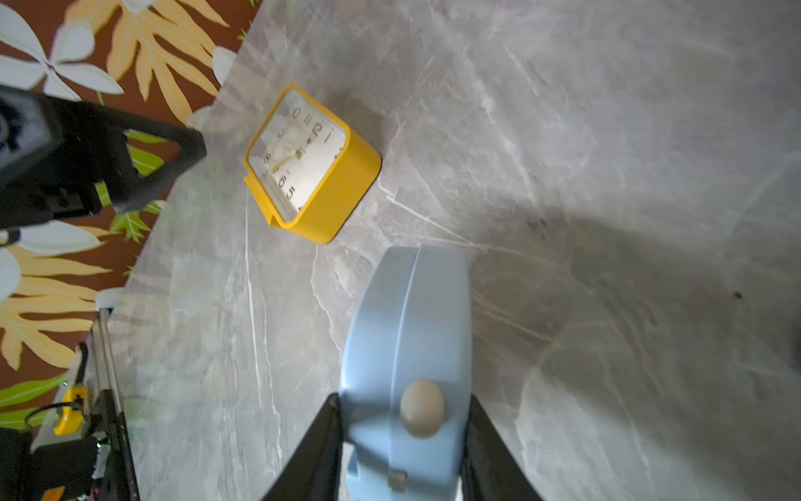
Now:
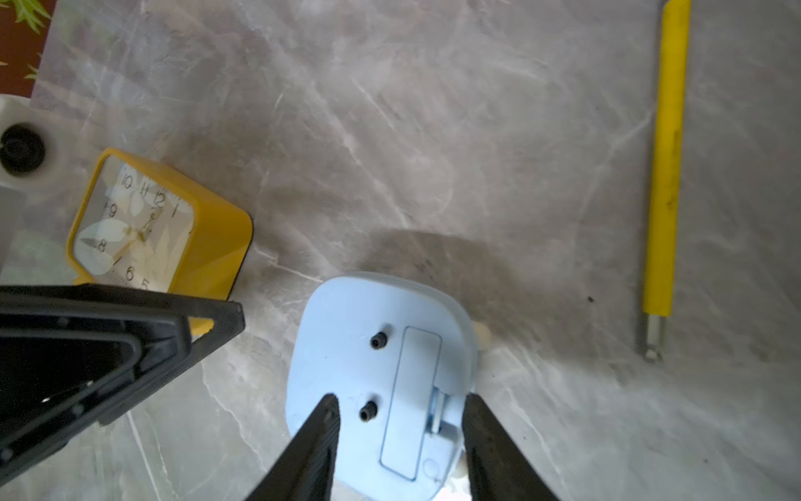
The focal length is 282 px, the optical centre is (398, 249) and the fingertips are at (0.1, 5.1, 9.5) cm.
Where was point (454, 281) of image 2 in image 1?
[568, 245]
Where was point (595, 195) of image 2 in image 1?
[775, 184]
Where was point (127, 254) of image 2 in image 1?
[283, 166]
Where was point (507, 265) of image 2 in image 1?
[636, 241]
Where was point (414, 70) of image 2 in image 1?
[574, 41]
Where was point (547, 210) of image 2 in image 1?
[703, 192]
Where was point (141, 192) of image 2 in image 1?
[304, 121]
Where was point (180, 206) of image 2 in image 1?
[332, 135]
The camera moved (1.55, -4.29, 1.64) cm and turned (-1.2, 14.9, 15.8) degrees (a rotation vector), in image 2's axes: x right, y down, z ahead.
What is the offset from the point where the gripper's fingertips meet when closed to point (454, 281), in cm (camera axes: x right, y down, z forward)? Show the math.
Same point in image 1: (568, 245)
Lens distortion: small
With the camera's turn undone = (568, 245) rotated by (1.2, -14.9, -15.8) degrees = (474, 208)
Shift in y = 208 - 281 = -73 px
Pixels from centre = 208 - 249 = -41 px
Depth = (focal length * move down - pixels from centre * move ahead) / shift = (282 * (-4.29) - (-41) * 1.64) / (-73) = (-1209.78 - (-67.24)) / (-73) = -1142.54 / (-73) = 15.7 cm
Right of the camera = (x - centre x) * depth / focal length = (454 - 398) * 15.7 / 282 = 3.1 cm
Down from the camera = (y - centre y) * depth / focal length = (281 - 249) * 15.7 / 282 = 1.8 cm
Offset = (right, down, depth) - fingertips = (3.1, 1.8, 15.7) - (0.1, 5.1, 9.5) = (3.0, -3.3, 6.2) cm
If I closed now, would that point be between the fingertips? no
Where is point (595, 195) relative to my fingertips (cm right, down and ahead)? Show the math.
Same point in image 1: (775, 184)
Lens distortion: small
With the camera's turn undone = (775, 184) rotated by (1.2, -14.9, -15.8) degrees = (600, 124)
Shift in y = 124 - 195 = -71 px
Pixels from centre = 124 - 249 = -125 px
Depth = (focal length * move down - pixels from centre * move ahead) / shift = (282 * (-4.29) - (-125) * 1.64) / (-71) = (-1209.78 - (-205)) / (-71) = -1004.78 / (-71) = 14.2 cm
Right of the camera ~ 10.0 cm
Down from the camera ~ -2.5 cm
Offset = (right, down, depth) - fingertips = (10.0, -2.5, 14.2) - (0.1, 5.1, 9.5) = (9.9, -7.6, 4.7) cm
If I closed now, would that point be between the fingertips? no
